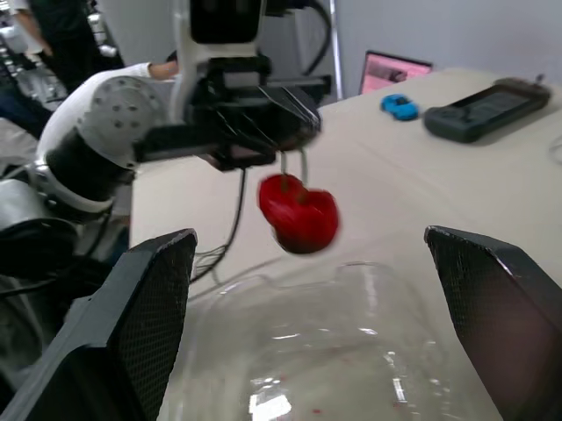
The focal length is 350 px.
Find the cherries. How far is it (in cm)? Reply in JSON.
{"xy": [298, 214], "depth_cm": 13.5}
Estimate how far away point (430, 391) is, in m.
0.230
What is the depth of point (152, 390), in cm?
6.7
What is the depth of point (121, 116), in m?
0.248
